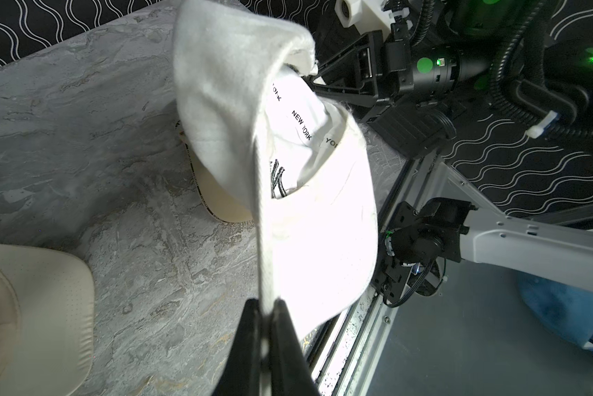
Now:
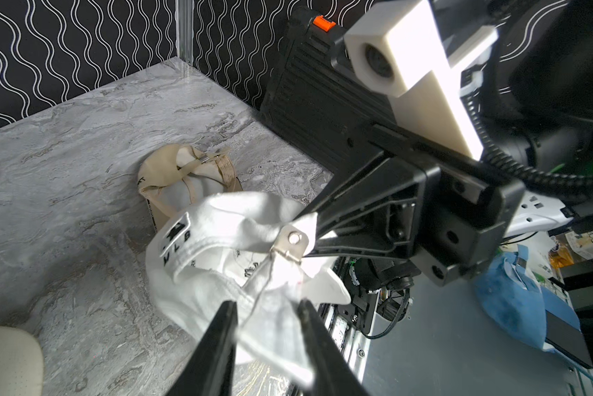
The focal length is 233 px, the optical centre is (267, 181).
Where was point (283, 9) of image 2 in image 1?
out of view
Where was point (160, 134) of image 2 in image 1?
hidden
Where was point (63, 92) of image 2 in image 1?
[95, 15]
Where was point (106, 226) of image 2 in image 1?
[144, 166]
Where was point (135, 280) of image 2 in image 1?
[173, 222]
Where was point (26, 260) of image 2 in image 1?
[73, 191]
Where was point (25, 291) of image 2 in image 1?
[74, 219]
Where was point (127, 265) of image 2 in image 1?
[165, 207]
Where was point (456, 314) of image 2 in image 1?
[491, 297]
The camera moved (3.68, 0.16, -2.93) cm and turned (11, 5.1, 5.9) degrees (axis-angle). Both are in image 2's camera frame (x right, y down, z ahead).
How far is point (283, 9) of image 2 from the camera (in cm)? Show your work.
Same point in image 1: out of view, so can't triangulate
Depth: about 56.4 cm
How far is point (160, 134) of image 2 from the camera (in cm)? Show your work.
Same point in image 1: hidden, so can't triangulate
Depth: about 55.8 cm
